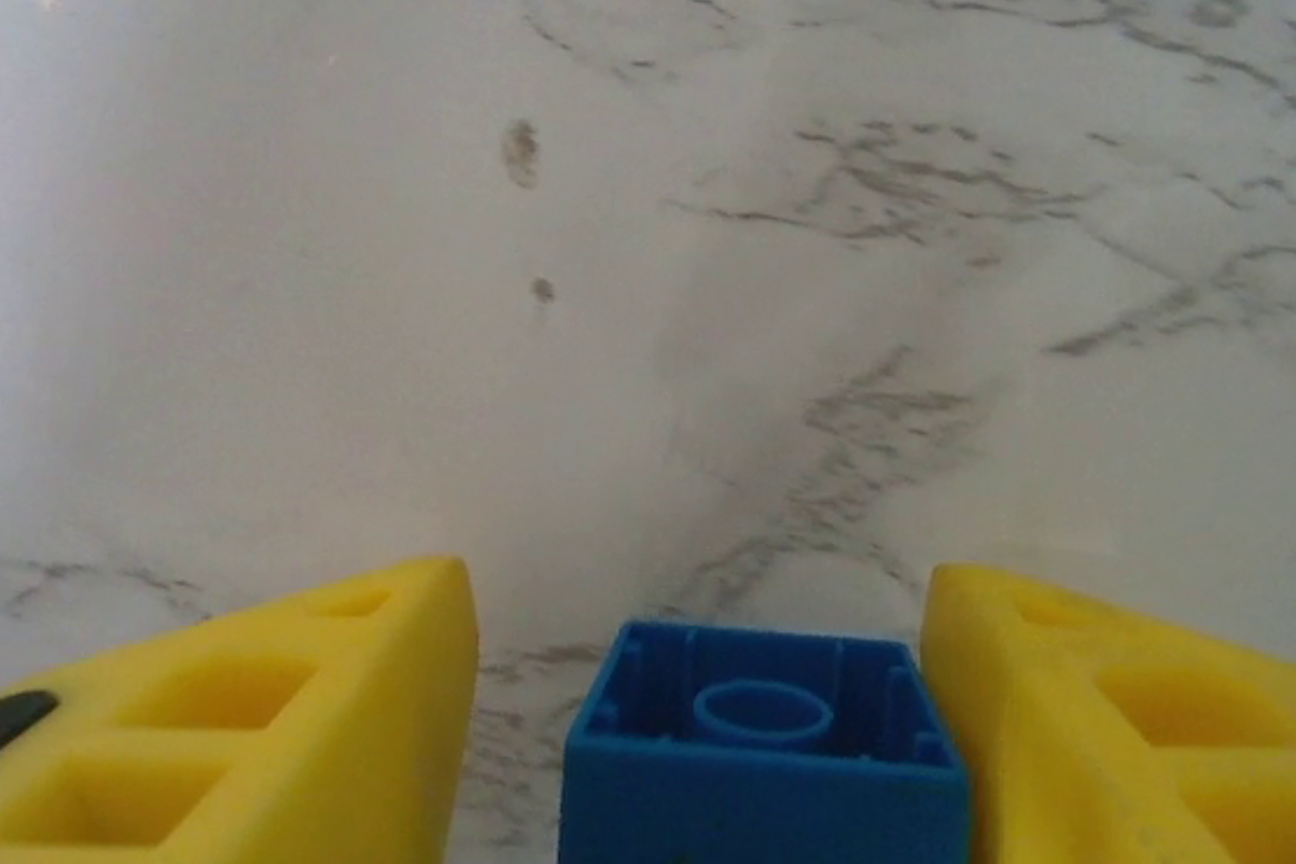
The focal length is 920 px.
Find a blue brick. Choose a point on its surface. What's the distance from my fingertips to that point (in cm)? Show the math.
Where the fingertips would meet: pixel (699, 607), depth ≈ 9.5 cm
Blue brick: pixel (732, 757), depth ≈ 7.1 cm
Forward = object depth - fingertip depth = 7.1 - 9.5 = -2.4 cm
Right of the fingertips ≈ 0.2 cm
Down from the fingertips ≈ 0.4 cm
Distance = √(forward² + right² + down²) = √((-2.4)² + 0.2² + 0.4²) = 2.4 cm
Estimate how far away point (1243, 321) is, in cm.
9.8
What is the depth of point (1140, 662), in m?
0.071
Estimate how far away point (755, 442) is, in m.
0.102
